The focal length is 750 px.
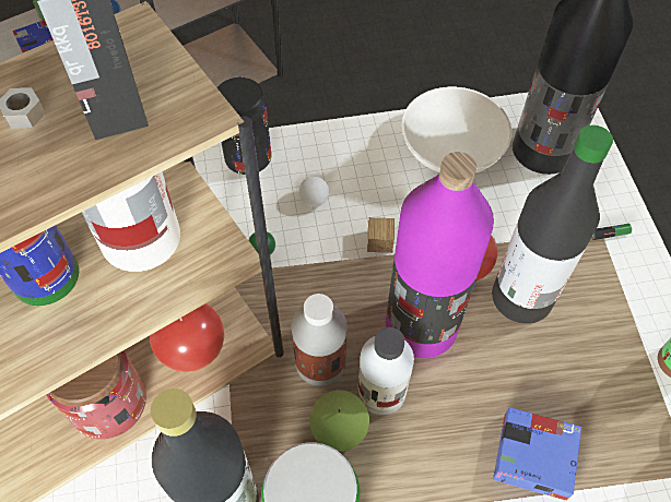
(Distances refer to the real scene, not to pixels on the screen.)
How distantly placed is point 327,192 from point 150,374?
0.318 meters

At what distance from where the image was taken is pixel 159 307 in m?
0.680

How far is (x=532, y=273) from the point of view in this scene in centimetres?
80.8

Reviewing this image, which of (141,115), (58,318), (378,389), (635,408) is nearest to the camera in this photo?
(141,115)

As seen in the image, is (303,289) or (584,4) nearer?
(584,4)

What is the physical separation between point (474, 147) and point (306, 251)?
285 mm

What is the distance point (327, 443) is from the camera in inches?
31.00

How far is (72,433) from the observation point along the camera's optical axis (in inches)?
32.40

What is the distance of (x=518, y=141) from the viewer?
101.5 cm

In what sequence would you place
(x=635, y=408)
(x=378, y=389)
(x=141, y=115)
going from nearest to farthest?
(x=141, y=115) < (x=378, y=389) < (x=635, y=408)

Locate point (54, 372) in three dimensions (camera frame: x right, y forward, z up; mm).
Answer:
(-243, 647, -105)

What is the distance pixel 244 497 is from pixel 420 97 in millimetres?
592

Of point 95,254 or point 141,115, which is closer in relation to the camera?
point 141,115

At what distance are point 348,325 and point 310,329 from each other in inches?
5.58

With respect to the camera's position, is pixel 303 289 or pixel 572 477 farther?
pixel 303 289

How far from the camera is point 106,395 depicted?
741 millimetres

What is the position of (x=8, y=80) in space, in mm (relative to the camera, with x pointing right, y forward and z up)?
(-242, 553, 126)

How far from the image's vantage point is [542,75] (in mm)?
903

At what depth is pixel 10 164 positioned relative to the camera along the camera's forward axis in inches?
20.16

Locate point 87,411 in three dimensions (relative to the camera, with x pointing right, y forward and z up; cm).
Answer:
(-24.5, 74.1, -16.0)

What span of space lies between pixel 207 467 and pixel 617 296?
0.570 m

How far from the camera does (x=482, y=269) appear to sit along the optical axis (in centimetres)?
88.8

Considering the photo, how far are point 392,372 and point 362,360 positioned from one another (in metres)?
0.036
